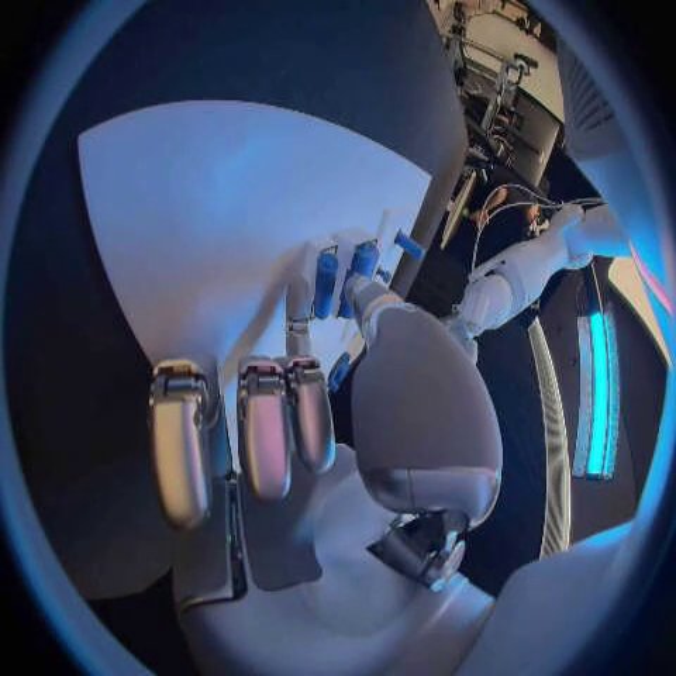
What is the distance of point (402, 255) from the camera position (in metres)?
0.362

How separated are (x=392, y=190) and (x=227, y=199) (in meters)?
0.176

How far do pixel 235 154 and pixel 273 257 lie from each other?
2.18 inches

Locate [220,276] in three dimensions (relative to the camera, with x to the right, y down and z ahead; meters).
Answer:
(-0.059, -0.026, 0.087)

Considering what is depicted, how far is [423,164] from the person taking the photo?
0.666ft

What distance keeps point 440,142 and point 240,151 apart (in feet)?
1.059

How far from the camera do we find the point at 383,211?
0.615 ft

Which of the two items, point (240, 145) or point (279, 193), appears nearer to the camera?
point (240, 145)

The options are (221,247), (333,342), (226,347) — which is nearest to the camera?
(221,247)

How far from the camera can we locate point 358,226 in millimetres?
165

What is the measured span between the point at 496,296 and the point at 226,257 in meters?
0.442

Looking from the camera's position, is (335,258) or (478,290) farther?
(478,290)

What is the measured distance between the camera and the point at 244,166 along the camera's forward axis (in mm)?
67

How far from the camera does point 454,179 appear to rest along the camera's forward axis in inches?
17.02

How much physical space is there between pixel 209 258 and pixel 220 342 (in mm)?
48

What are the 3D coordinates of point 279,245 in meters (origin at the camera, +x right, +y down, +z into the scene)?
(-0.033, -0.046, 0.110)

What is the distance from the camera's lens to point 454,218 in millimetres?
1321

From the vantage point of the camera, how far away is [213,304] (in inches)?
3.63

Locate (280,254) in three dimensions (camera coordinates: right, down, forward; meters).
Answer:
(-0.033, -0.043, 0.114)

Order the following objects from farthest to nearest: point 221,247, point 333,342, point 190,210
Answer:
point 333,342
point 221,247
point 190,210

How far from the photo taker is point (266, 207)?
0.088 meters

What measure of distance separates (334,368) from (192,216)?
313mm

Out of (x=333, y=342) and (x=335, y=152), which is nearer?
(x=335, y=152)
